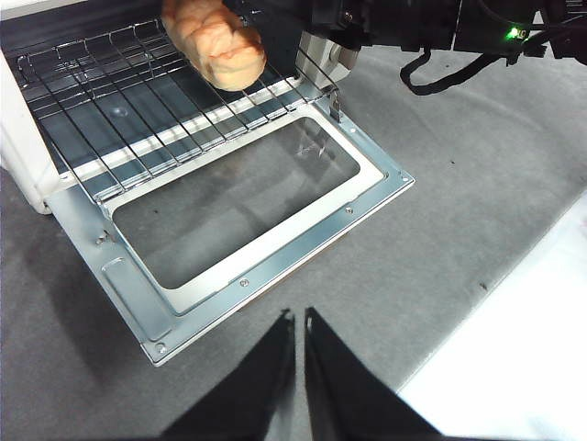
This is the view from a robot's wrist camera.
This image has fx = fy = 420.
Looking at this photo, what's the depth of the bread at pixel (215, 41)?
About 12.6 in.
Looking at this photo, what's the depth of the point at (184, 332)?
About 11.7 in.
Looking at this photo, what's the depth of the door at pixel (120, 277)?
About 12.1 in.
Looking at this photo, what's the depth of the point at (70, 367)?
About 12.2 in.
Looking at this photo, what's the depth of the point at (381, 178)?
About 16.2 in.
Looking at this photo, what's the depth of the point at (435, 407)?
About 13.8 in.
